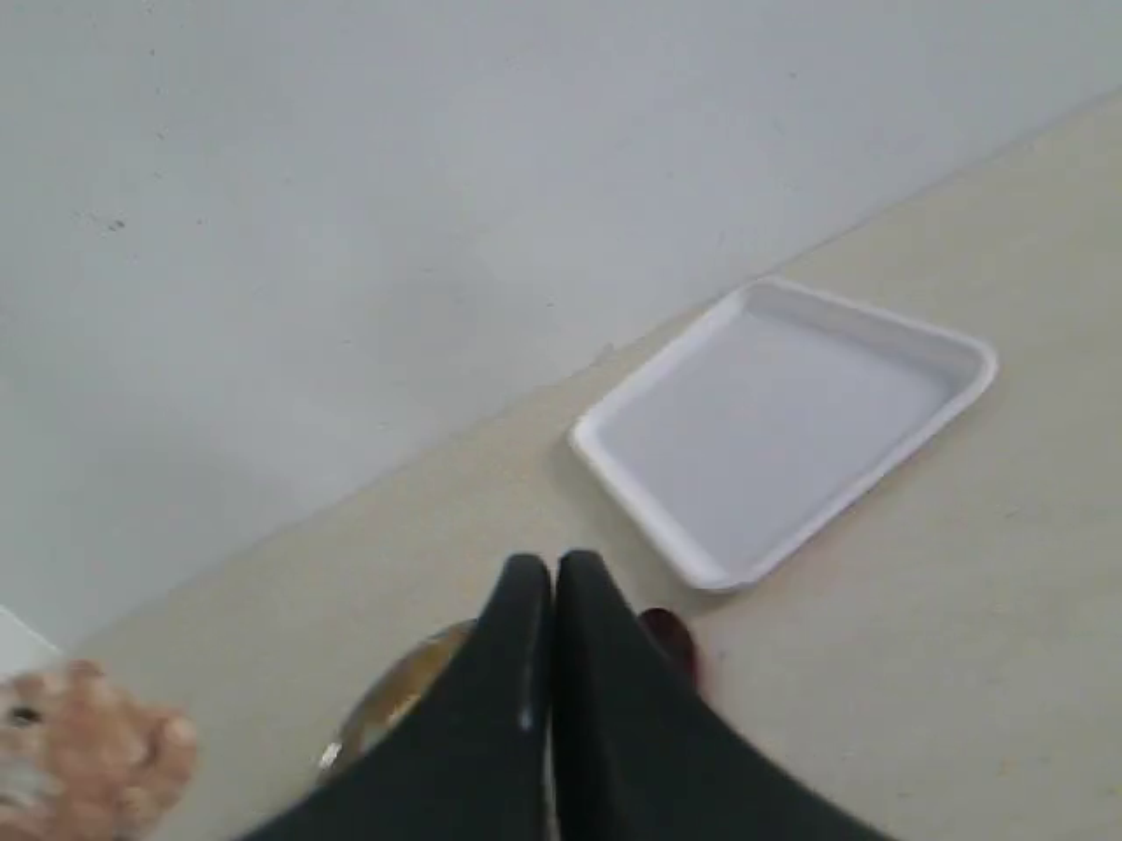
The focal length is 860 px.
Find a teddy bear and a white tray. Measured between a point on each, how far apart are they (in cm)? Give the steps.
Teddy bear: pixel (95, 763), depth ≈ 42.2 cm
White tray: pixel (793, 395), depth ≈ 53.1 cm
Difference across the image ≈ 40.8 cm
Depth difference = 53.1 - 42.2 = 10.9 cm
Straight-line distance = √(difference across the image² + depth difference²) = √(40.8² + 10.9²) = 42.2 cm
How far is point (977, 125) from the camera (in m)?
0.599
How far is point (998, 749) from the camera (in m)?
0.295
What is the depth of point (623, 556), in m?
0.510
